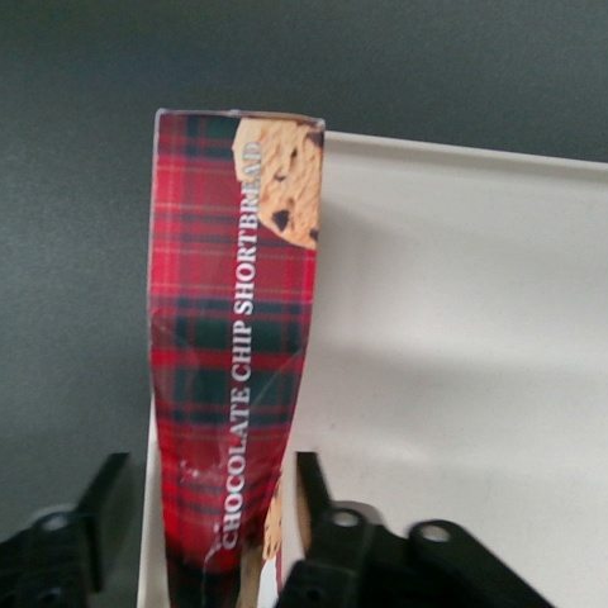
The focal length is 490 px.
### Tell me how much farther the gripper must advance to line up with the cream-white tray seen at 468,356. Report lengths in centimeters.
5.0 cm

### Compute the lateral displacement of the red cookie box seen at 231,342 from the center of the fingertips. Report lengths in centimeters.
0.9 cm to the right

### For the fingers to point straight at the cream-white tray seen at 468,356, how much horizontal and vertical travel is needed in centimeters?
10.8 cm to the right, 2.5 cm up

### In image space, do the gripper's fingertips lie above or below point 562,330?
below

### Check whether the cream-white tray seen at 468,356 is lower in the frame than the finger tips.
no

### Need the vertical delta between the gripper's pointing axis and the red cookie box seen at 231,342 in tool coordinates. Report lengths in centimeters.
5.3 cm up

